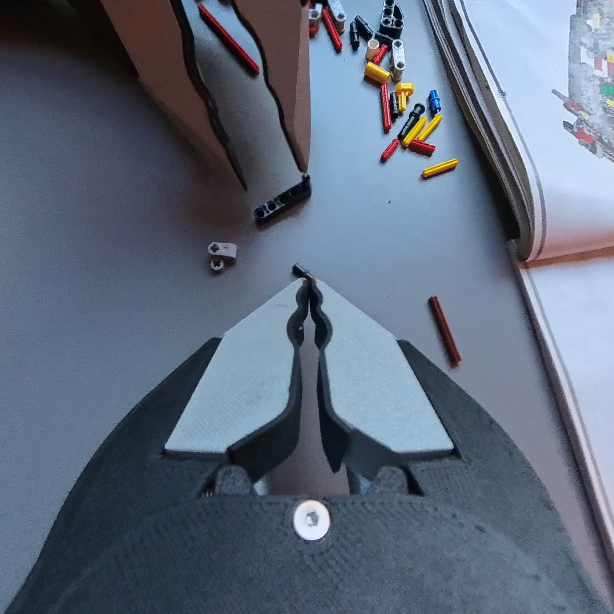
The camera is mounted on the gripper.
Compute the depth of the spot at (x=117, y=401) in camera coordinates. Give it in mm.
I'd estimate 166 millimeters.
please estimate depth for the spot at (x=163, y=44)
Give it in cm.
12.3 centimeters or so.
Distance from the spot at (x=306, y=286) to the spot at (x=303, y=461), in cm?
Looks like 9.7 centimeters.
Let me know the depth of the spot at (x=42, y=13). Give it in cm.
Roughly 21.0 centimeters.
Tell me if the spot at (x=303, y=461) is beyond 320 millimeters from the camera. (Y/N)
N.
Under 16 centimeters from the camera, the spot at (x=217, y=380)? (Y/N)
Y.
